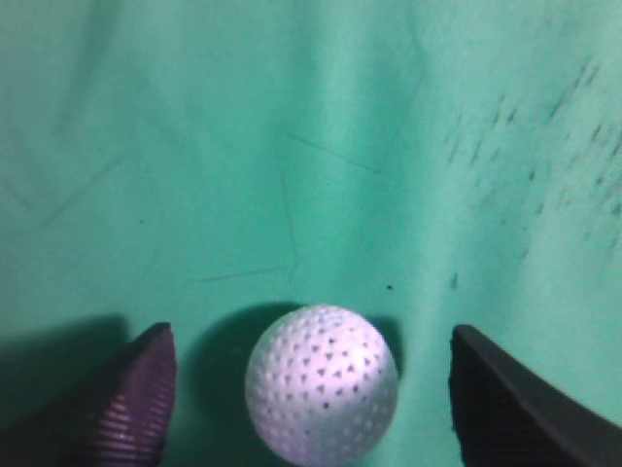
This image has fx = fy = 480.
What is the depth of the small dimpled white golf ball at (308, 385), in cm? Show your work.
Real size ~ 3.9 cm
Edge pixels: (246, 385), (397, 385)
Size in the image = 397 - 246 = 151 px
Distance = focal length * real size / size in the image = 480 * 3.9 / 151 = 12.4 cm
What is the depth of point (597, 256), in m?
0.151
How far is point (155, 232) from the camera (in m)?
0.147
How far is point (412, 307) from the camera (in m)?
0.153
